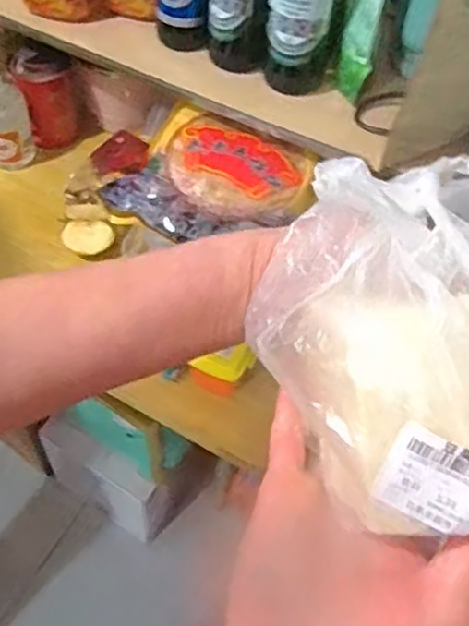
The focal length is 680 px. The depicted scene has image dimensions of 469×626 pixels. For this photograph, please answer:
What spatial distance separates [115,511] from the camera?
1.47 meters

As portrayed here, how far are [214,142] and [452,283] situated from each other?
0.59 meters

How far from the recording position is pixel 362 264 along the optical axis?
290 millimetres

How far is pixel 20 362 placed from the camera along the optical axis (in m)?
0.34

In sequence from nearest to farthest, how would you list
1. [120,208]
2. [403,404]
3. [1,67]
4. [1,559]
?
[403,404], [120,208], [1,67], [1,559]

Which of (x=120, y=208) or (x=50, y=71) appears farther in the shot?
(x=50, y=71)

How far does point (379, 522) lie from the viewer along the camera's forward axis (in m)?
0.28

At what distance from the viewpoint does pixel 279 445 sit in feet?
1.14

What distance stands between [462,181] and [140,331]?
6.97 inches

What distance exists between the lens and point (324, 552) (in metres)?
0.30

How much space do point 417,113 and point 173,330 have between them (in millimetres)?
383

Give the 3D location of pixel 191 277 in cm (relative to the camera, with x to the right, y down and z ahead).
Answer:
(-2.3, -1.9, 35.8)

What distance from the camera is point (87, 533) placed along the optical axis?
1478 millimetres

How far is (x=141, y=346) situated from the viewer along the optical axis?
36.6 cm

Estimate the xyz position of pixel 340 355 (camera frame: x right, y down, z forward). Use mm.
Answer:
(42, 16, 283)

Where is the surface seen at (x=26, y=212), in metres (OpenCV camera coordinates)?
(-0.332, -0.160, 1.054)

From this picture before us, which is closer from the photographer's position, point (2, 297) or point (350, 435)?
point (350, 435)

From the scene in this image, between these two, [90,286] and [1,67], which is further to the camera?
[1,67]

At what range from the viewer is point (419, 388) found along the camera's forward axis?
0.27 meters

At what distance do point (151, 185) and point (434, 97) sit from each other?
0.33 metres

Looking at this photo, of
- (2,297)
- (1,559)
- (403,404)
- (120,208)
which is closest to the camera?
(403,404)

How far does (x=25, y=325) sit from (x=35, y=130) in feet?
2.46

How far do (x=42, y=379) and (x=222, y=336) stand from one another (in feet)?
0.32
